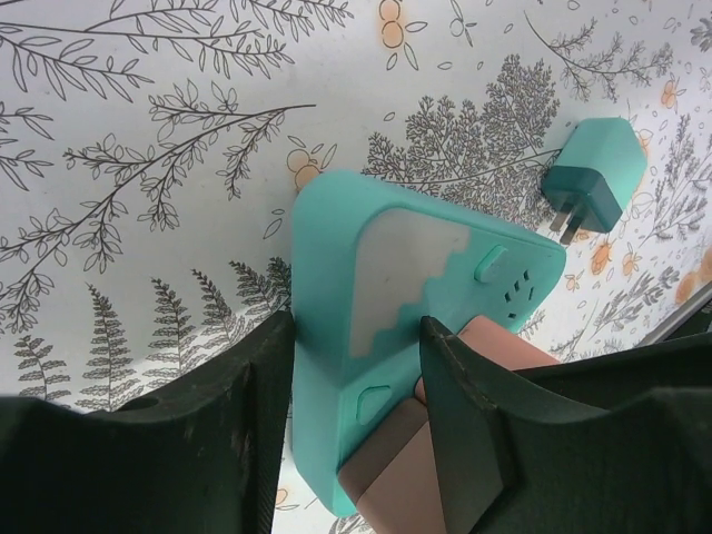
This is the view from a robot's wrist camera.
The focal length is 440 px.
Question: Please work out how wide the teal plug located at (594, 177) is. [centimeters]
Answer: 4.4 centimeters

